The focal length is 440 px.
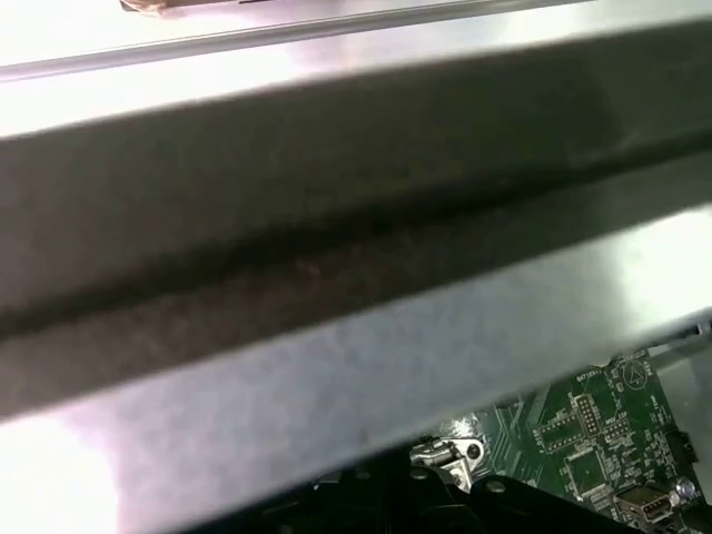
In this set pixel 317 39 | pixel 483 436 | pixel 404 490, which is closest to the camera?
pixel 404 490

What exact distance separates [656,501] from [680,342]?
88 millimetres

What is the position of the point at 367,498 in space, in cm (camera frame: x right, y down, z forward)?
(0.2, 4.0, 7.8)

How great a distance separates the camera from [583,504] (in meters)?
0.181

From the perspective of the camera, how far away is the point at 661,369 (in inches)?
8.59

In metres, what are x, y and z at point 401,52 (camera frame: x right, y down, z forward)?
(0.023, -0.111, 0.221)

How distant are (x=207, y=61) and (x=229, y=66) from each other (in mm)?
10

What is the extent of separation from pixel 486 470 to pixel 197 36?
231mm

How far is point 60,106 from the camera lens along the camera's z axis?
0.180 metres

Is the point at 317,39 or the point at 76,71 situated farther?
the point at 317,39

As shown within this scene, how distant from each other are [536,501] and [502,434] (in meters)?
0.106

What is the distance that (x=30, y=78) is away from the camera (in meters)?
0.183

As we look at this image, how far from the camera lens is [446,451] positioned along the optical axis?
0.169 m

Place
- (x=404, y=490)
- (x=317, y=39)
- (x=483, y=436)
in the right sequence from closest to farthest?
(x=404, y=490) → (x=483, y=436) → (x=317, y=39)

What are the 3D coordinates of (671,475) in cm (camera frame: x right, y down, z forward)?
(13.9, 8.9, 19.1)

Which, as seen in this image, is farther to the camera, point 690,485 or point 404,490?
point 690,485

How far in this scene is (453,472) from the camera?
165 mm

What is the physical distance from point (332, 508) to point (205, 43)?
21.0 cm

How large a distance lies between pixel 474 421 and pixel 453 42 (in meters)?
0.182

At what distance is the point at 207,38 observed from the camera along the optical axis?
8.17 inches

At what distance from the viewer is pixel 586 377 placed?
19.2 centimetres

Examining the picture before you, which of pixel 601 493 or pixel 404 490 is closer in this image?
pixel 404 490

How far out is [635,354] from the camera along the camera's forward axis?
0.197 meters
